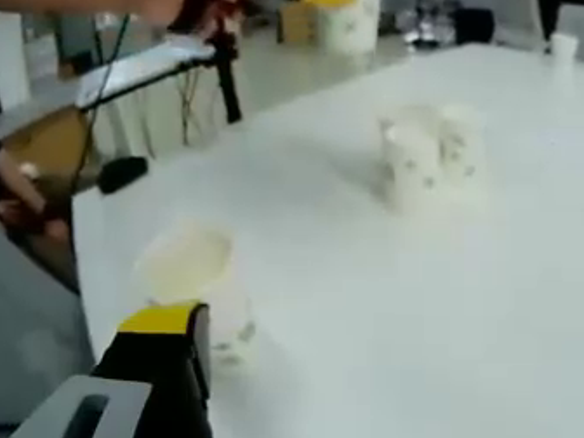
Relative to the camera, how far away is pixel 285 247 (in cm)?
37.2

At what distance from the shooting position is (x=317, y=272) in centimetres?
33.6

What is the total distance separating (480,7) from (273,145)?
4292 millimetres

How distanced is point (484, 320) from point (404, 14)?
5529mm

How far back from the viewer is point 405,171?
344mm

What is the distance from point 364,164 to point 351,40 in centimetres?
19.0

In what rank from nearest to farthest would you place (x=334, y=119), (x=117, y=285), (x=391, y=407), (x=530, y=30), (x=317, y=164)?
(x=391, y=407), (x=117, y=285), (x=317, y=164), (x=334, y=119), (x=530, y=30)

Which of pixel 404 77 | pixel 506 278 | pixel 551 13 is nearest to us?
pixel 506 278

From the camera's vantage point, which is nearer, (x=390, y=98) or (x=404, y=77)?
(x=390, y=98)

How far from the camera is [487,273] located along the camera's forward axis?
27.9cm

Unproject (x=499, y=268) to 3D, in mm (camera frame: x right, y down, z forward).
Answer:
(174, 49, 279)

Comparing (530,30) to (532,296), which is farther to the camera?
(530,30)

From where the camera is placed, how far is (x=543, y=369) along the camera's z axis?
194mm

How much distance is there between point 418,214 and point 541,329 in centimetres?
18.1

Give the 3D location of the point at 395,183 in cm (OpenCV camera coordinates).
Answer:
(10.4, -3.6, 35.9)

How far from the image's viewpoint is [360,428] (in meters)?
0.208

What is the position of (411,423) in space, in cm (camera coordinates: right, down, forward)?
(6.3, 13.3, 20.1)

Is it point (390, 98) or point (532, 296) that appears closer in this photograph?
point (532, 296)

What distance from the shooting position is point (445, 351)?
234mm

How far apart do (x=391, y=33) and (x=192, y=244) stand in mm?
5454

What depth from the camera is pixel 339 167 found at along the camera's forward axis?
0.480 meters

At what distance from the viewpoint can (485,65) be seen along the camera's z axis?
0.783 meters
